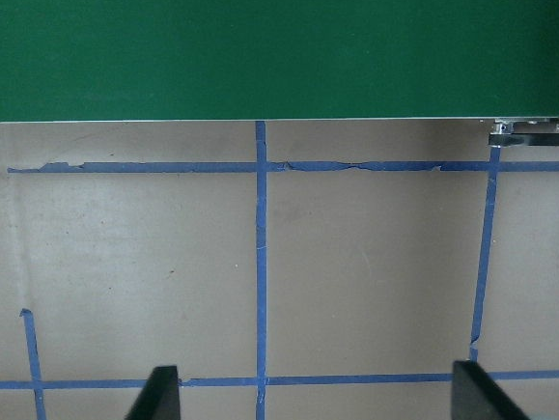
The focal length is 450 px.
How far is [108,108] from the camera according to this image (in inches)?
14.32

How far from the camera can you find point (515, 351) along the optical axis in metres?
0.508

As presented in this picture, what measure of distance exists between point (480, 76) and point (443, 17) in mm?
57

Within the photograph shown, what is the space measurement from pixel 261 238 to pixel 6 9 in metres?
0.295

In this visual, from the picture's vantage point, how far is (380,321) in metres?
0.493

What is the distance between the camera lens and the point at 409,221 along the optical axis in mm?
470

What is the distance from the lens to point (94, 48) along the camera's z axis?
13.97 inches

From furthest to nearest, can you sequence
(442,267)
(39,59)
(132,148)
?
(442,267)
(132,148)
(39,59)

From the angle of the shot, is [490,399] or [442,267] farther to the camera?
[442,267]

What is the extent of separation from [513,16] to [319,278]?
297 mm

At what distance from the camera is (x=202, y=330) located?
486 millimetres

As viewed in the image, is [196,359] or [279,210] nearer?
[279,210]

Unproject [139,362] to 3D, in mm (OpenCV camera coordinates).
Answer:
(-153, 167, 491)

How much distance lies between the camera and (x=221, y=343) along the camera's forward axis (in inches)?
19.32

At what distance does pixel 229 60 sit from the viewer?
1.181 feet

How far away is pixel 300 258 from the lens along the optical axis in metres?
0.474

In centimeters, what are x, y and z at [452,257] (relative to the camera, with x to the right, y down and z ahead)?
(18.5, 5.1, 48.0)

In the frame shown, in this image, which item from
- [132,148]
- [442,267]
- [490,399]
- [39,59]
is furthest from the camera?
[442,267]

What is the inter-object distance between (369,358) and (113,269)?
29.4 cm

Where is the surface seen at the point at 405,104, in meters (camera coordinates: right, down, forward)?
(0.104, -0.087, 0.372)

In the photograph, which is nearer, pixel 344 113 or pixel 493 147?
pixel 344 113

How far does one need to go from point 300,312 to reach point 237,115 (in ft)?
0.755

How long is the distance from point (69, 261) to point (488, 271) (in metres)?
0.444
